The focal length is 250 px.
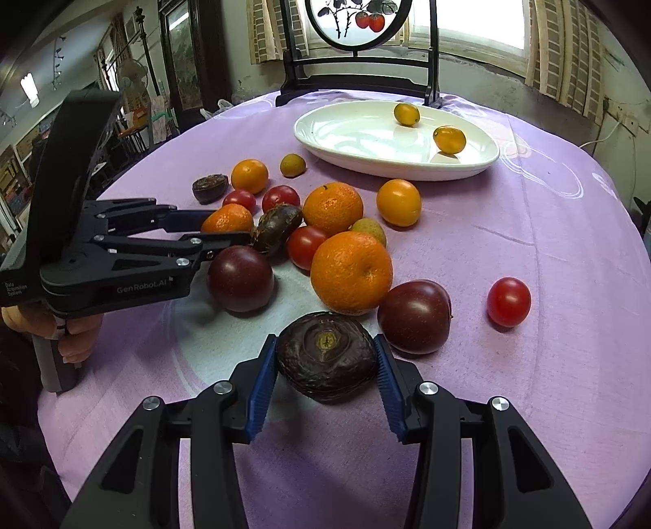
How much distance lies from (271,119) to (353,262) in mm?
405

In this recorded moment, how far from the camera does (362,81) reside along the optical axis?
1.375 feet

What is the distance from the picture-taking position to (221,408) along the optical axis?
0.065 m

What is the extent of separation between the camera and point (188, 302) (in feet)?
0.526

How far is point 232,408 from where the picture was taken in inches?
2.68

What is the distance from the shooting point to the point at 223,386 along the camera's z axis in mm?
74

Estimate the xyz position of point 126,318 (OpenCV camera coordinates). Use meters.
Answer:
(-0.163, 0.033, 0.155)

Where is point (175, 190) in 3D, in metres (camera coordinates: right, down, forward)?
(-0.199, -0.114, 0.271)

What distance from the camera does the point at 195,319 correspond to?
0.151 meters

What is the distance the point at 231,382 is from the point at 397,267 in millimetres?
127

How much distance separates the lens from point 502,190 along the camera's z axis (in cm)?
21.2

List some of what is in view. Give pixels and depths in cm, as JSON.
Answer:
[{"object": "dark chestnut", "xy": [326, 356], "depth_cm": 10.2}, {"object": "plum", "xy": [414, 318], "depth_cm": 10.7}, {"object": "big mandarin", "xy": [351, 277], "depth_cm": 12.2}]

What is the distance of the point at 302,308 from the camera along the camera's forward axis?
0.152 m

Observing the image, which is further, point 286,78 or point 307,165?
point 286,78

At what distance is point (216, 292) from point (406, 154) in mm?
246

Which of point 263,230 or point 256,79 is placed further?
point 256,79

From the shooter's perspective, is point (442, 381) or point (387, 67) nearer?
point (442, 381)

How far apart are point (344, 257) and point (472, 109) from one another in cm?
52.1
